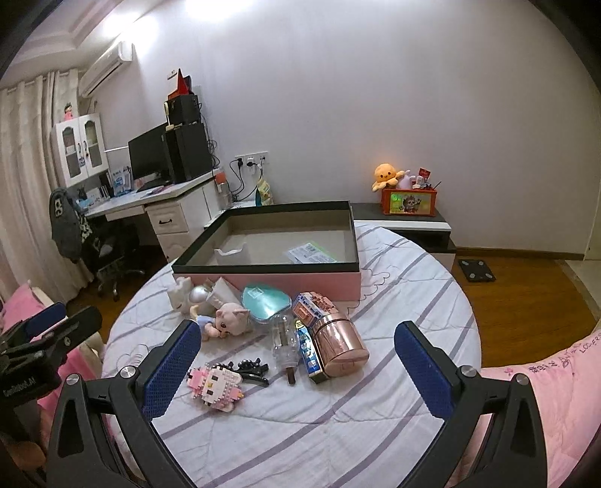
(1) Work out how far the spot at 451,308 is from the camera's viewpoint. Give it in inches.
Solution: About 9.9 inches
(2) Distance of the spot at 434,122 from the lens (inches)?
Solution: About 42.3 inches
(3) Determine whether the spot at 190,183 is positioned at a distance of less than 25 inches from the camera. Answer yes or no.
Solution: No
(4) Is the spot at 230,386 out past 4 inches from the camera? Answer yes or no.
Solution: Yes
